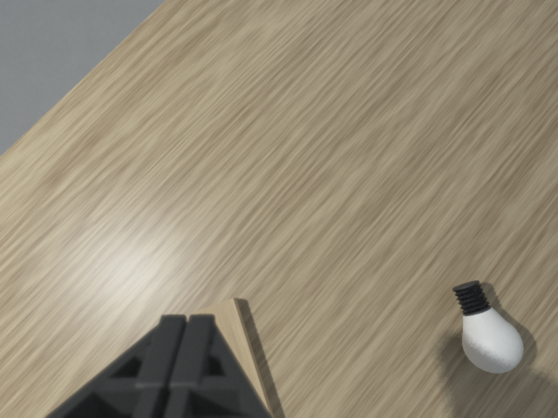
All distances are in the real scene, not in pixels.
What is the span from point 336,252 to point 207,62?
170 millimetres

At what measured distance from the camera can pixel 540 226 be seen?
263 mm

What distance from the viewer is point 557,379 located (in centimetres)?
24.4

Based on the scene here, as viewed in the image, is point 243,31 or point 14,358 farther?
point 243,31

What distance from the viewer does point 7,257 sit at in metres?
0.27

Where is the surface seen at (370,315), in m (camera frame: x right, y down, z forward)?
(0.059, 0.069, 0.254)

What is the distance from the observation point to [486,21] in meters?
0.30

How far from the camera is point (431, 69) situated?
0.29m

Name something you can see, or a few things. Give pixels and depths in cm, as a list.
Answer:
- bulb (486, 332): 22.4 cm

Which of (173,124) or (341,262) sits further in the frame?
(173,124)

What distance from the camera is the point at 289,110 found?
0.29 m

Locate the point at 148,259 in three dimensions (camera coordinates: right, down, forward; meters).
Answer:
(-0.088, 0.034, 0.266)

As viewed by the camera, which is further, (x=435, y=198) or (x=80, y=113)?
(x=80, y=113)

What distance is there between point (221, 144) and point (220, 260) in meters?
0.08

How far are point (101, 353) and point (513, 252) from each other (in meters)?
0.28

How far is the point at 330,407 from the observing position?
0.800ft

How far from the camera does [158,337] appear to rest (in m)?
0.09

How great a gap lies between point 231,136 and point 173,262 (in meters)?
0.10
